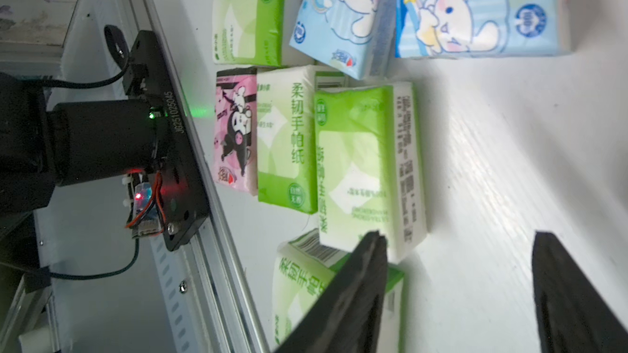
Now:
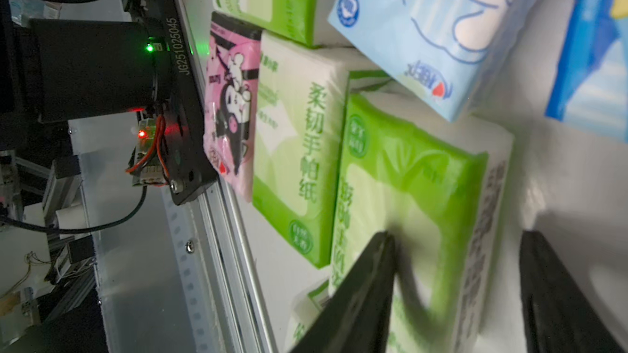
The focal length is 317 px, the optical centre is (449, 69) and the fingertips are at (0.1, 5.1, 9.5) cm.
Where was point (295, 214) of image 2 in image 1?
[290, 179]
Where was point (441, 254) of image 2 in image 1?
[378, 148]
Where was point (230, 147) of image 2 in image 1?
[237, 157]
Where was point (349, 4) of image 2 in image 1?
[300, 30]
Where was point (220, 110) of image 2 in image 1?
[228, 134]
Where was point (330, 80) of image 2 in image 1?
[304, 78]
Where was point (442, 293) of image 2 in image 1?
[383, 173]
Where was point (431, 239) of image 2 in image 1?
[371, 144]
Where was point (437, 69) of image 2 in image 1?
[347, 51]
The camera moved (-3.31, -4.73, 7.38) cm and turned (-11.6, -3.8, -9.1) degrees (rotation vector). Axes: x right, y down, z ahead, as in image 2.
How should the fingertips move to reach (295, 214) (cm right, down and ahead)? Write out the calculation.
In image 1: (290, 179)
Lens distortion: small
Corrected for the turn = (290, 179) rotated by (11.6, 3.8, 9.1) degrees = (312, 86)
Parallax in y = 86 − 214 = -128 px
Pixels from centre = 86 − 69 = 17 px
Depth = (focal length × move down − pixels from centre × move ahead) / parallax = (317 × (-4.73) − 17 × 7.38) / (-128) = (-1499.41 − 125.46) / (-128) = -1624.87 / (-128) = 12.7 cm
Right of the camera ≈ -6.2 cm
Down from the camera ≈ 5.4 cm
From the fingertips = (right, down, depth) − fingertips = (-6.2, 5.4, 12.7) − (0.1, 5.1, 9.5) = (-6.3, 0.3, 3.2) cm
Between the fingers? no
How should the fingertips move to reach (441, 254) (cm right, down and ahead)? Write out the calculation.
In image 1: (378, 148)
Lens distortion: small
Corrected for the turn = (378, 148) rotated by (11.6, 3.8, 9.1) degrees = (395, 72)
Parallax in y = 72 − 254 = -182 px
Pixels from centre = 72 − 69 = 3 px
Depth = (focal length × move down − pixels from centre × move ahead) / parallax = (317 × (-4.73) − 3 × 7.38) / (-182) = (-1499.41 − 22.14) / (-182) = -1521.55 / (-182) = 8.4 cm
Right of the camera ≈ -0.2 cm
Down from the camera ≈ 4.6 cm
From the fingertips = (right, down, depth) − fingertips = (-0.2, 4.6, 8.4) − (0.1, 5.1, 9.5) = (-0.3, -0.5, -1.1) cm
Between the fingers? yes
